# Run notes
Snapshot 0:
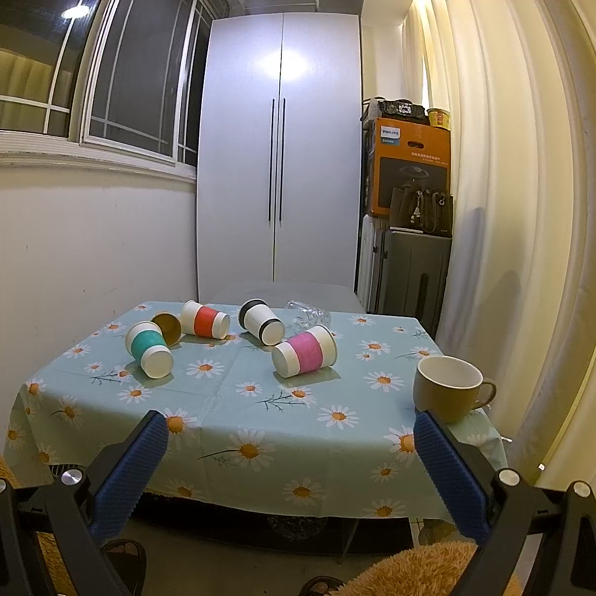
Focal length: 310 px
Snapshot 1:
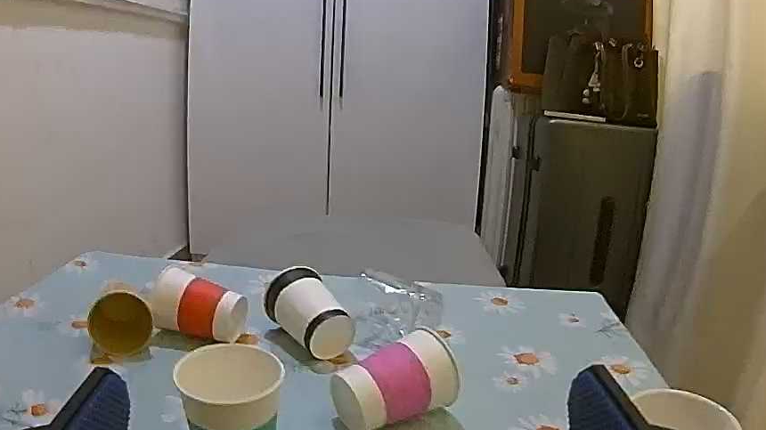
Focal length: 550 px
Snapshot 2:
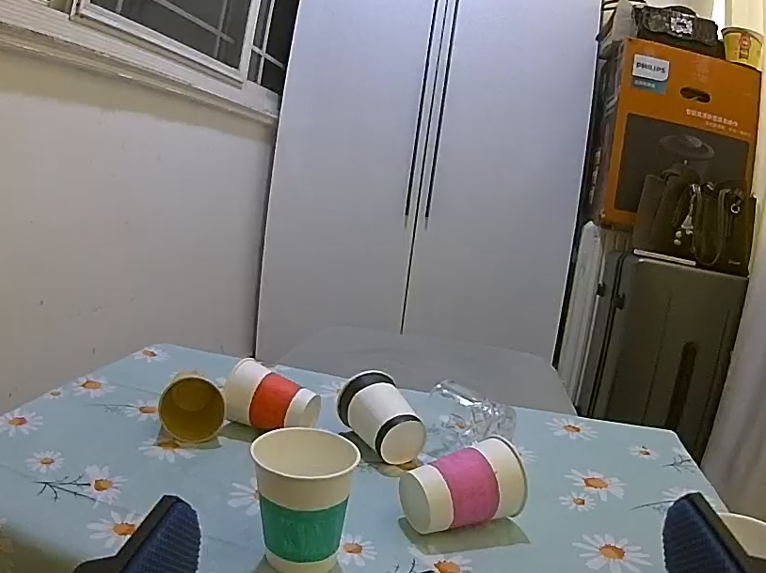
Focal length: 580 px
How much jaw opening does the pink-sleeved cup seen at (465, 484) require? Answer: 2.6 inches
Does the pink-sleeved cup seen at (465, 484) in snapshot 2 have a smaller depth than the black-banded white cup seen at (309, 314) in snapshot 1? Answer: yes
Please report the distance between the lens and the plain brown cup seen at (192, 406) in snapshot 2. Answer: 22.3 inches
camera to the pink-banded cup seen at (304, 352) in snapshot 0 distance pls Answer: 18.9 inches
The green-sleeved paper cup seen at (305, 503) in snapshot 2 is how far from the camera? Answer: 14.0 inches
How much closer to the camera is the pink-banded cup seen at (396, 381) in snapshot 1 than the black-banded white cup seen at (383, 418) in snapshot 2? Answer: 6.0 inches
